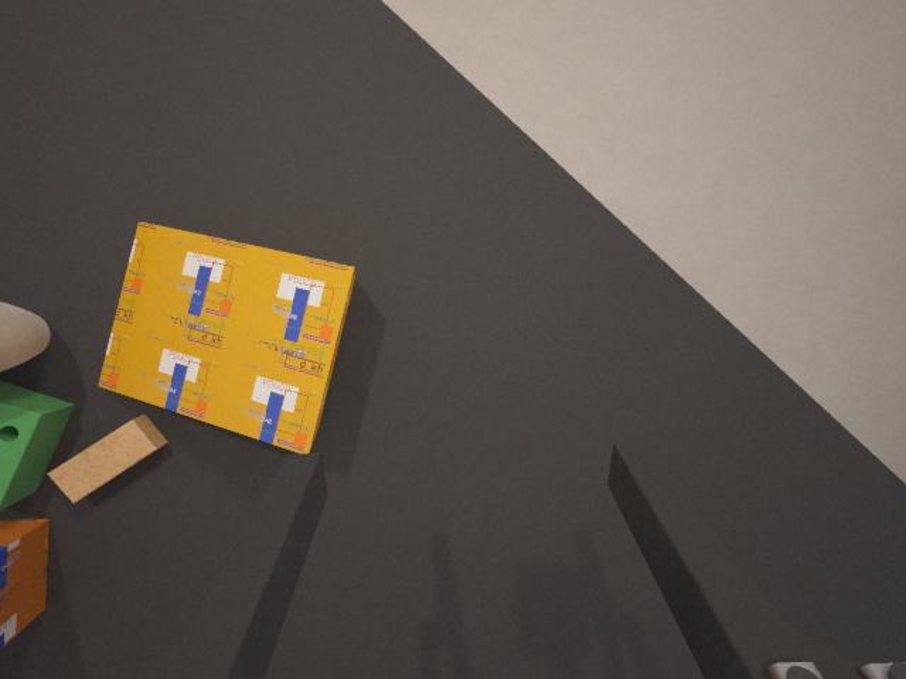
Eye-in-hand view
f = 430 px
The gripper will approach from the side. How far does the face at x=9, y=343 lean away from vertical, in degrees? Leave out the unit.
6

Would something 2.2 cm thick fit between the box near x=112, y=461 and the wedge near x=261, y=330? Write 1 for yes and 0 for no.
0

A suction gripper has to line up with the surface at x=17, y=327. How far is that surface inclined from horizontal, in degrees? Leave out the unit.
82

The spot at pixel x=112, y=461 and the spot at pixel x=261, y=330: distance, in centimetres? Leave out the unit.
12.9

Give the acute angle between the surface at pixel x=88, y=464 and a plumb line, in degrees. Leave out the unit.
90

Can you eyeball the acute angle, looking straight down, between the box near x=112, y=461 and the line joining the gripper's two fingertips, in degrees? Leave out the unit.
32

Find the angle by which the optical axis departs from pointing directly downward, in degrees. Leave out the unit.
13

